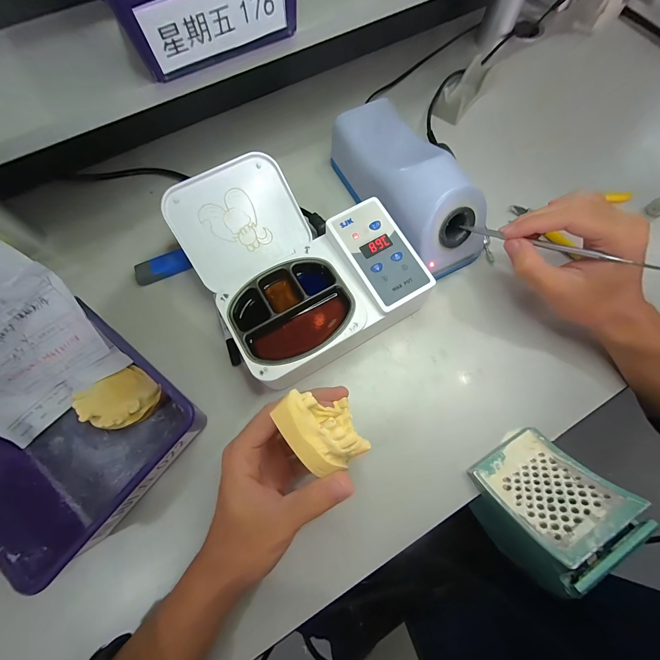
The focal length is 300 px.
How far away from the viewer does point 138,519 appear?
0.259 metres

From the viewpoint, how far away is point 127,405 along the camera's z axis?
273mm

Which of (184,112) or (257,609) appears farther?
(184,112)

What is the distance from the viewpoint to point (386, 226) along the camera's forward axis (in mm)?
285

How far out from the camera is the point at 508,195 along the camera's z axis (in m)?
0.713

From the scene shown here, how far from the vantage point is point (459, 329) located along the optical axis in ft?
1.036

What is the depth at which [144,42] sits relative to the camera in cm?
21.9

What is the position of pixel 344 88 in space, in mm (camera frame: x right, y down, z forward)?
(26, -410, 502)

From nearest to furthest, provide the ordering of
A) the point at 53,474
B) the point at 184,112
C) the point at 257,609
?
the point at 257,609, the point at 53,474, the point at 184,112

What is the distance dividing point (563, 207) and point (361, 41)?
1.680ft

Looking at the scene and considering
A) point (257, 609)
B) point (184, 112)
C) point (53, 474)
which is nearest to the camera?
point (257, 609)

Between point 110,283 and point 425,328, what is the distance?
0.350 m

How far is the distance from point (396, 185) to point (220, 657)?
17.13 inches

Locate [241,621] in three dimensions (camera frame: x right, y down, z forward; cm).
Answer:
(-7.1, 23.6, 23.9)

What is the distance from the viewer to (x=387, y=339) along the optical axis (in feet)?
1.031

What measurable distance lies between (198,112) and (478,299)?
1.736 ft

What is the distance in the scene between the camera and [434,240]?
29.0 centimetres

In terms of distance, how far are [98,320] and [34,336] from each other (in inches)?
2.15

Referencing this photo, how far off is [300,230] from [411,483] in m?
0.280

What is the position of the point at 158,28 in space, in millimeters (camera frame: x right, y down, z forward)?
(-124, -220, 216)

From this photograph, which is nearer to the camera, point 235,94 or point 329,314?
point 329,314

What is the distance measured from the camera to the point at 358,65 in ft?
1.711

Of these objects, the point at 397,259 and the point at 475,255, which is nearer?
the point at 397,259
